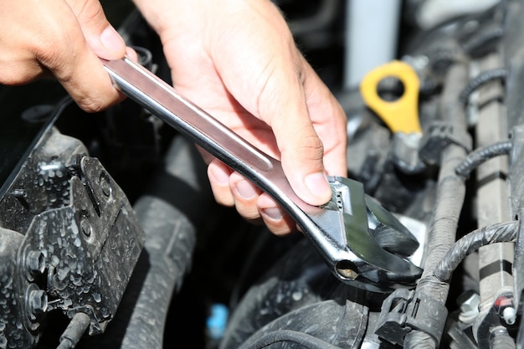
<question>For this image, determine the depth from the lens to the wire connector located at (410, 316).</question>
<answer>527 millimetres.</answer>
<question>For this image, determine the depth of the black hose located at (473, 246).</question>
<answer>543 millimetres.</answer>
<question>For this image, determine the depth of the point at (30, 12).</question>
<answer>580 millimetres.</answer>
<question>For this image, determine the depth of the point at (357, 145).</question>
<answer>813 millimetres.</answer>
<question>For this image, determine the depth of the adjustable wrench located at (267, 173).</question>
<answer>602 millimetres.</answer>
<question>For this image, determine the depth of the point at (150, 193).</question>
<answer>747 millimetres.</answer>
